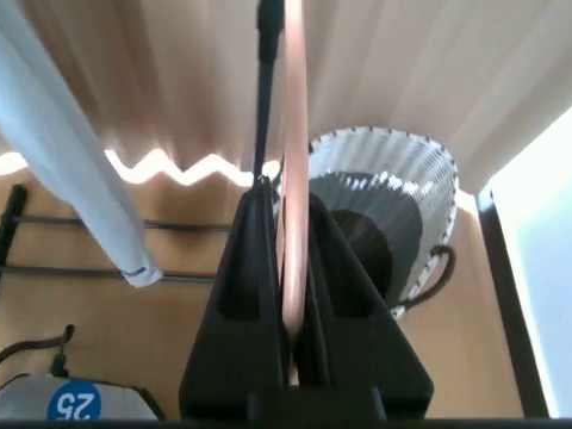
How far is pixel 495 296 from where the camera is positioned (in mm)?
1077

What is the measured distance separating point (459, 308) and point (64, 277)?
1.040 m

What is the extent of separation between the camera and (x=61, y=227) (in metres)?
1.026

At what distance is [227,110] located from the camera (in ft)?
3.067

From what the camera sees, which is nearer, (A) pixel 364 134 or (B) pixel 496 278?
(A) pixel 364 134

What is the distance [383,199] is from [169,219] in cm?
57.4

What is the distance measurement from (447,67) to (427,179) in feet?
0.787

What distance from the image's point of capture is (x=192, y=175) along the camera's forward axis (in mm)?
1133

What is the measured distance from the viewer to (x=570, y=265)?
0.886 m

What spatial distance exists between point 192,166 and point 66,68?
0.433m

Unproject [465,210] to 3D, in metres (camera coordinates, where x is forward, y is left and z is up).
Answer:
(1.182, -0.522, 0.012)

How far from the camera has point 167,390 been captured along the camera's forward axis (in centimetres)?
90.8

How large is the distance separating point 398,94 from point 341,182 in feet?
0.779

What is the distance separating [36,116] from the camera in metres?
0.373

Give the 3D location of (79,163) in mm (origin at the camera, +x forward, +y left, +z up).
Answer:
(449, 249, 61)

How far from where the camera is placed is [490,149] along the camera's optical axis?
3.525 feet

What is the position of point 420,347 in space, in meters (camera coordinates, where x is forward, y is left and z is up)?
(1.003, -0.335, -0.334)

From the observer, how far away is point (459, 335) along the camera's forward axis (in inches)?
40.37

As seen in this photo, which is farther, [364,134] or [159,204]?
[159,204]

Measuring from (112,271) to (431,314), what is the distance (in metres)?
0.844
